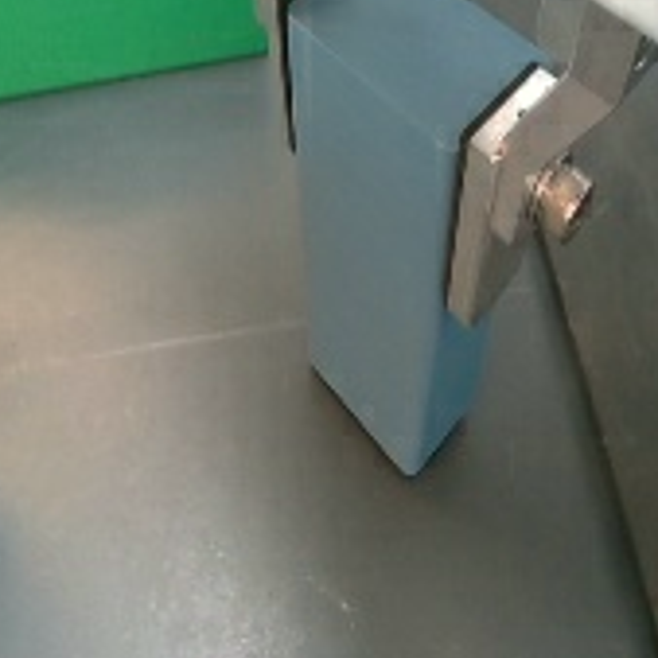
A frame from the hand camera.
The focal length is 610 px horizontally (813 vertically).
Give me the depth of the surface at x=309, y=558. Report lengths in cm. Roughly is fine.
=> I'd estimate 19 centimeters.
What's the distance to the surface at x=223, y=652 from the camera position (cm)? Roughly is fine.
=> I'd say 17 centimeters.
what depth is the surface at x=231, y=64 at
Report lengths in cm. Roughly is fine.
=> The camera is 28 centimeters from the surface at x=231, y=64.
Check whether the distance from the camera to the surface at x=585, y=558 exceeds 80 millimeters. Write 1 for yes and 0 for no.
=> 1
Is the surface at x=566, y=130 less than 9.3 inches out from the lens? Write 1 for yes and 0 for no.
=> 1
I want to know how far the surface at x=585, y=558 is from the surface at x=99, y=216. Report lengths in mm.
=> Straight line: 198 millimeters.
